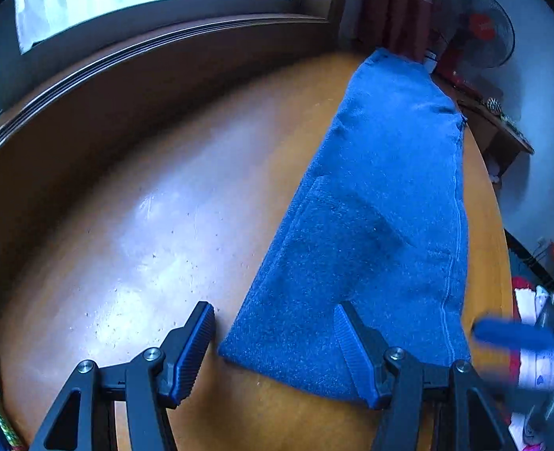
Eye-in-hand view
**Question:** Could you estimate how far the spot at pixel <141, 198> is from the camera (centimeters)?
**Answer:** 16.9 centimeters, roughly.

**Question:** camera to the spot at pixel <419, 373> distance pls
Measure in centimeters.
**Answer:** Looks like 6.0 centimeters.

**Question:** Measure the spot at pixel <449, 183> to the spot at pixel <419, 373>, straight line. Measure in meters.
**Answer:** 0.232 meters

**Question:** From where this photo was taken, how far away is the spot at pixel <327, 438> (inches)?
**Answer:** Looks like 3.7 inches.

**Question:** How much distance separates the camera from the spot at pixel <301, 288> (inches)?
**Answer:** About 5.5 inches.

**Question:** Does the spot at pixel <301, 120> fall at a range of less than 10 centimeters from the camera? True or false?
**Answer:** false

